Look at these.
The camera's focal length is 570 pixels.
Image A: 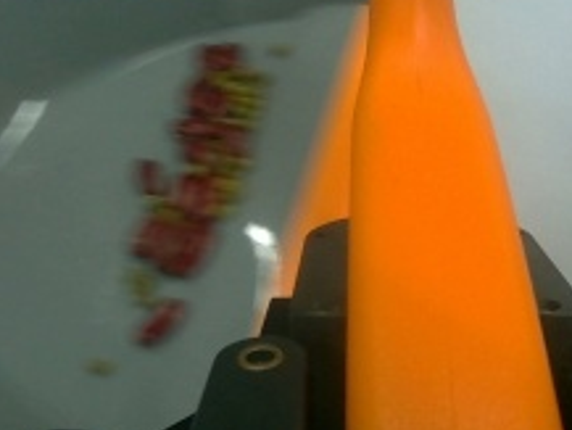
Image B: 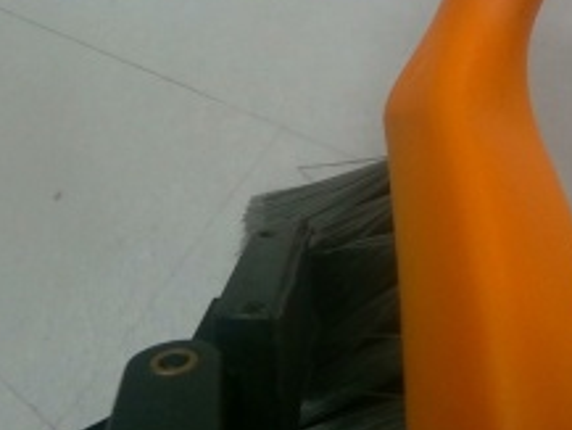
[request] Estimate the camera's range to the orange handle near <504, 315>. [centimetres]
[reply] 6.6
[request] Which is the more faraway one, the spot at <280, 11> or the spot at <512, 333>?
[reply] spot at <280, 11>
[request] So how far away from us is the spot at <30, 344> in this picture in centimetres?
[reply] 15.2
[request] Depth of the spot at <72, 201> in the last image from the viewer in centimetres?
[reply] 17.2
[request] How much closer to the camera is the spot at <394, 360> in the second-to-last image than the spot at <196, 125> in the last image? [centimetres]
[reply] 10.1
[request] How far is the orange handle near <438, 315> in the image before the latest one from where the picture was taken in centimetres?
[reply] 7.1
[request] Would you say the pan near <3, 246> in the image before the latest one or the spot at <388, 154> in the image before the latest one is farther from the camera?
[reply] pan near <3, 246> in the image before the latest one
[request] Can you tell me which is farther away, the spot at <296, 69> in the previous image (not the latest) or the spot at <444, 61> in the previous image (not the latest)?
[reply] spot at <296, 69> in the previous image (not the latest)
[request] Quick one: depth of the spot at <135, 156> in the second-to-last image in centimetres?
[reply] 20.6
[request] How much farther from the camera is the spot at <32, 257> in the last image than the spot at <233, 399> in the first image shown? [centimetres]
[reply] 10.0
